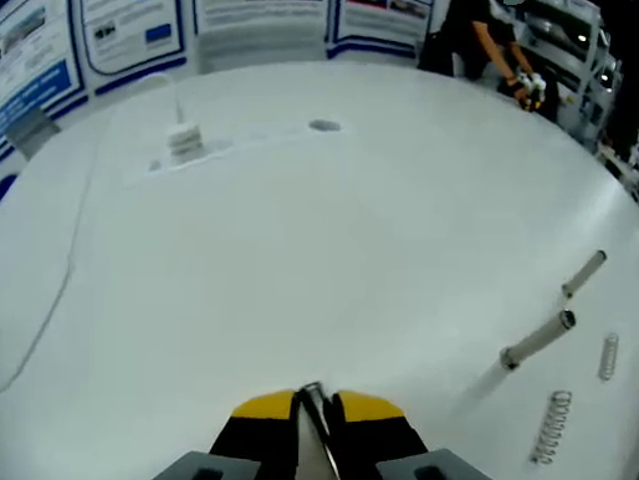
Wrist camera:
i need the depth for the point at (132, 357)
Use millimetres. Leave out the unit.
115
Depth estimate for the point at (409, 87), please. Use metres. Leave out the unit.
0.574
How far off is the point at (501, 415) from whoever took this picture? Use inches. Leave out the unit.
3.9
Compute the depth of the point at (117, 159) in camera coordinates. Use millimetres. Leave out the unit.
272
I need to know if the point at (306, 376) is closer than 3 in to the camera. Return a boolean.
false
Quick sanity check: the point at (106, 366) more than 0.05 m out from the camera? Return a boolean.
true
